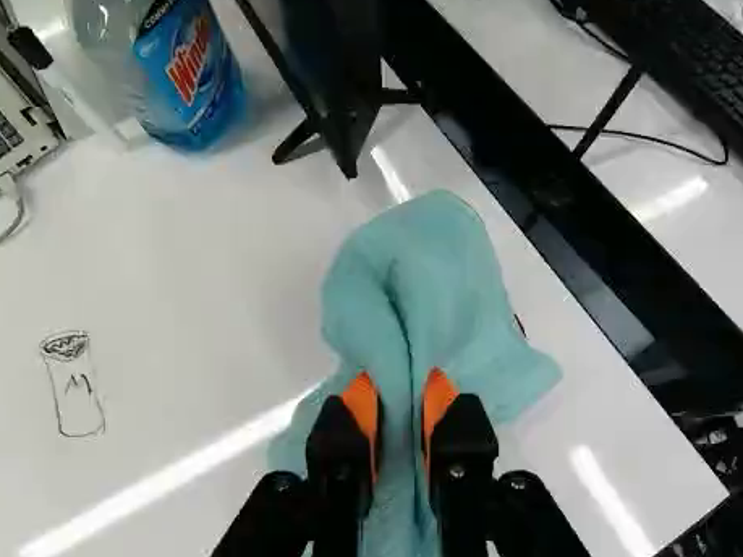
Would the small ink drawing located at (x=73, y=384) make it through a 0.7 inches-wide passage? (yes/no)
No

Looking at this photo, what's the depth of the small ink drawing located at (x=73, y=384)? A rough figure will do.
Roughly 30 centimetres from the viewpoint.

